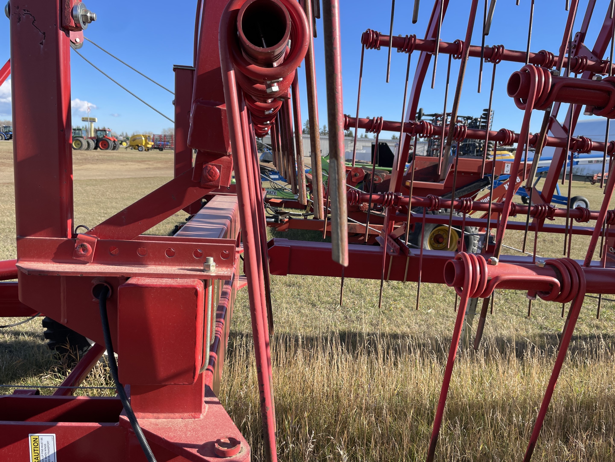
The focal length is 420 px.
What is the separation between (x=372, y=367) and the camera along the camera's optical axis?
9.98 ft

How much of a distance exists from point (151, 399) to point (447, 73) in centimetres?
214

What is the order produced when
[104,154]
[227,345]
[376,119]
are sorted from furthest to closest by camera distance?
[104,154] > [227,345] > [376,119]

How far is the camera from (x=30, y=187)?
4.91ft

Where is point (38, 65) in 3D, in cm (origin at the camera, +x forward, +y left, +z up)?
(145, 93, 57)

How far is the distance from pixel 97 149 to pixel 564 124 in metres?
40.8

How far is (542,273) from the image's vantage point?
122 cm

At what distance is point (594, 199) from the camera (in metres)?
16.8

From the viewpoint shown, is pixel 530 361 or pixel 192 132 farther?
pixel 530 361

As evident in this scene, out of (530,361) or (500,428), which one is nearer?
(500,428)

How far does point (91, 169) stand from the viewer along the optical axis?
2456cm

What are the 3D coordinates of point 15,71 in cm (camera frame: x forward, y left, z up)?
(145, 100, 55)

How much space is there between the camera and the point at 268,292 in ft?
6.13

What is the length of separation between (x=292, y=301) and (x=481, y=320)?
2857 millimetres

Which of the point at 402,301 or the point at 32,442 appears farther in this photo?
the point at 402,301

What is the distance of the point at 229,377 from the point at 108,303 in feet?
4.43

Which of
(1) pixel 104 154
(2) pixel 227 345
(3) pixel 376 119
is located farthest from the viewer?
(1) pixel 104 154

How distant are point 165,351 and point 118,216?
55 centimetres

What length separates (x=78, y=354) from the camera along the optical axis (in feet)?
10.0

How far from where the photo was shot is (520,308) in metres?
4.82

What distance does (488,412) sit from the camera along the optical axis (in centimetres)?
241

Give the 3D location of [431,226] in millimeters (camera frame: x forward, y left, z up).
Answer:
(6434, -1890, 67)

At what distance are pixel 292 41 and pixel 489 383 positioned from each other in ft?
8.16
